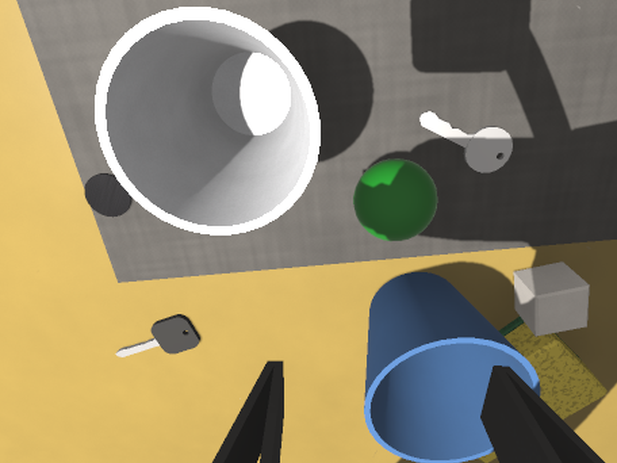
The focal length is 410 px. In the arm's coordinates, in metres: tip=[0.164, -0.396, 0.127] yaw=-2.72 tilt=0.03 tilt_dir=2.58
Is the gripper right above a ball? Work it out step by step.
Ball: pixel (395, 199)
Spot straight below the gripper: (339, 174)
Error right in the image ≈ 0.025 m
Error up in the image ≈ 0.001 m
Image right, in the arm's axes = (cos(yaw), sin(yaw)) = (cos(-2.72), sin(-2.72)) = (-0.912, -0.409)
Image up, in the arm's axes = (-sin(yaw), cos(yaw)) = (0.409, -0.912)
Move = error right × image right + error up × image up = 0.025 × (-0.912, -0.409) + 0.001 × (0.409, -0.912) = (-0.022, -0.011) m
Goal = tip + move = (0.164, -0.396) + (-0.022, -0.011) = (0.142, -0.407) m
Distance to move = √((-0.022)² + (-0.011)²) = 0.025 m
Lined up (within 0.02 m)? 0.025 ≥ 0.02, so no
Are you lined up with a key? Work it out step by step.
Key: pixel (474, 144)
Spot straight below the gripper: (339, 174)
Error right in the image ≈ 0.071 m
Error up in the image ≈ 0.020 m
Image right, in the arm's axes = (cos(yaw), sin(yaw)) = (cos(-2.72), sin(-2.72)) = (-0.912, -0.409)
Image up, in the arm's axes = (-sin(yaw), cos(yaw)) = (0.409, -0.912)
Move = error right × image right + error up × image up = 0.071 × (-0.912, -0.409) + 0.020 × (0.409, -0.912) = (-0.057, -0.047) m
Goal = tip + move = (0.164, -0.396) + (-0.057, -0.047) = (0.107, -0.443) m
Distance to move = √((-0.057)² + (-0.047)²) = 0.074 m
Lined up (within 0.02 m)? 0.074 ≥ 0.02, so no
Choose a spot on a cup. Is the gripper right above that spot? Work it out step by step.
Cup: pixel (207, 121)
Spot straight below the gripper: (339, 174)
Error right in the image ≈ -0.066 m
Error up in the image ≈ 0.032 m
Image right, in the arm's axes = (cos(yaw), sin(yaw)) = (cos(-2.72), sin(-2.72)) = (-0.912, -0.409)
Image up, in the arm's axes = (-sin(yaw), cos(yaw)) = (0.409, -0.912)
Move = error right × image right + error up × image up = -0.066 × (-0.912, -0.409) + 0.032 × (0.409, -0.912) = (0.073, -0.002) m
Goal = tip + move = (0.164, -0.396) + (0.073, -0.002) = (0.237, -0.398) m
Distance to move = √(0.073² + (-0.002)²) = 0.073 m
Lined up (within 0.02 m)? 0.073 ≥ 0.02, so no
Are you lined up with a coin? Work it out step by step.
Coin: pixel (107, 195)
Spot straight below the gripper: (339, 174)
Error right in the image ≈ -0.131 m
Error up in the image ≈ -0.014 m
Image right, in the arm's axes = (cos(yaw), sin(yaw)) = (cos(-2.72), sin(-2.72)) = (-0.912, -0.409)
Image up, in the arm's axes = (-sin(yaw), cos(yaw)) = (0.409, -0.912)
Move = error right × image right + error up × image up = -0.131 × (-0.912, -0.409) + (-0.014) × (0.409, -0.912) = (0.114, 0.066) m
Goal = tip + move = (0.164, -0.396) + (0.114, 0.066) = (0.278, -0.330) m
Distance to move = √(0.114² + 0.066²) = 0.132 m
Lined up (within 0.02 m)? 0.132 ≥ 0.02, so no
